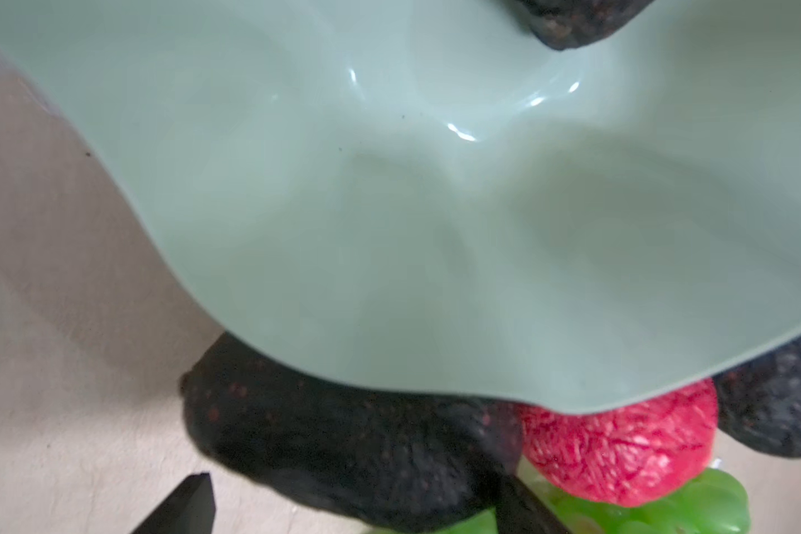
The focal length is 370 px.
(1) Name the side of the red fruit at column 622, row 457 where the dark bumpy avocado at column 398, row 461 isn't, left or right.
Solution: right
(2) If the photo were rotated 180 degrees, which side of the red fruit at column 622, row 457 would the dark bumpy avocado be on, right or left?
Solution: right
